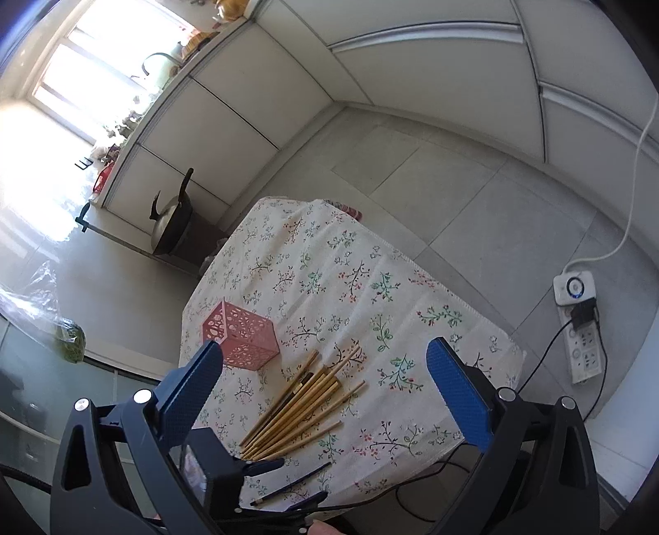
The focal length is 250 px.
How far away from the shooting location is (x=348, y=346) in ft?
1.039

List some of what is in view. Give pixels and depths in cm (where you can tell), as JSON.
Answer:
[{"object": "white power strip", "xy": [585, 357]}, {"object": "table", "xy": [412, 296], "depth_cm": 28.9}, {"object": "pink perforated basket", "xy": [241, 336], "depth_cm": 34.3}]

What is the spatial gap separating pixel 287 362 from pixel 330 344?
8.2 cm

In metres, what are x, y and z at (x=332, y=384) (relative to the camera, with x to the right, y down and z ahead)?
(0.009, 0.143, 0.303)

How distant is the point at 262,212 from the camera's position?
0.605 metres

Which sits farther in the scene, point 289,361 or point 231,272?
point 231,272

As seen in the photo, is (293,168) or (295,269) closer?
(295,269)

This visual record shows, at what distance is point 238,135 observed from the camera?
3.538ft

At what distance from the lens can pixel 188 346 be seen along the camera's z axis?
0.593 m

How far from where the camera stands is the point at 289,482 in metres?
0.268

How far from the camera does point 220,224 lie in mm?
1341

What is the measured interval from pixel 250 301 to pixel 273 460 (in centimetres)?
30.9

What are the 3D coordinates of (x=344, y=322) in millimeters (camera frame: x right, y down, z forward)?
(26, 67, 336)

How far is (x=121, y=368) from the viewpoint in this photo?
485 millimetres

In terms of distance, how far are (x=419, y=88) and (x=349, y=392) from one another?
0.763 meters

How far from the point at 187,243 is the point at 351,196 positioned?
2.471ft

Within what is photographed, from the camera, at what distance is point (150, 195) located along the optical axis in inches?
40.98

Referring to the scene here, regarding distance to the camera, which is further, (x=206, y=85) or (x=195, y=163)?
(x=195, y=163)
